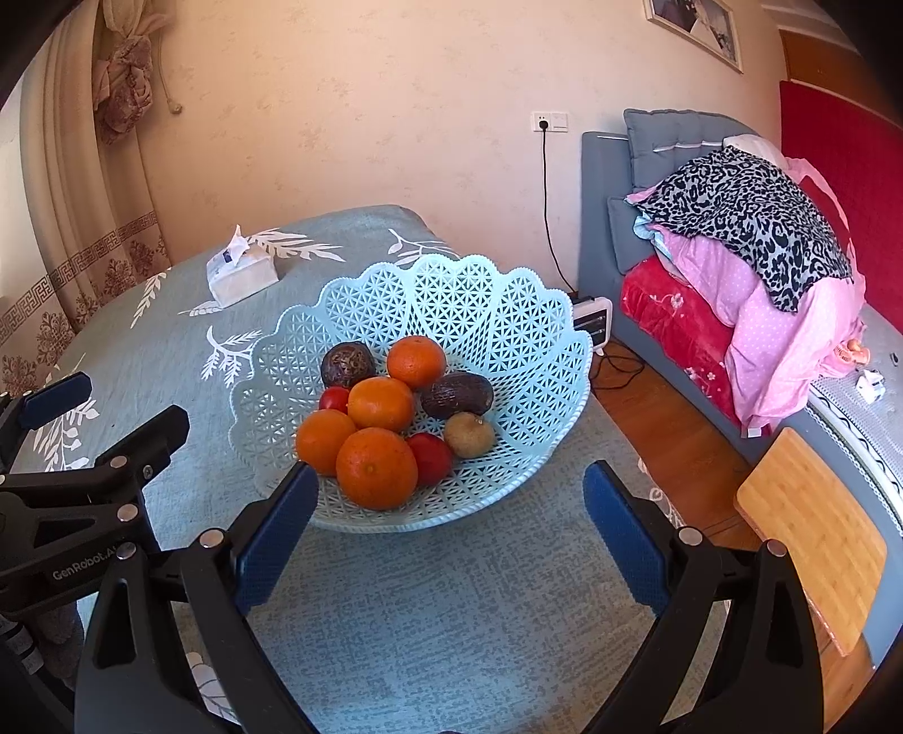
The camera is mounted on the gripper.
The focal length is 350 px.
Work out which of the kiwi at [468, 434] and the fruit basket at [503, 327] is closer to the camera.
The kiwi
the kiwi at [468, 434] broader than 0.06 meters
No
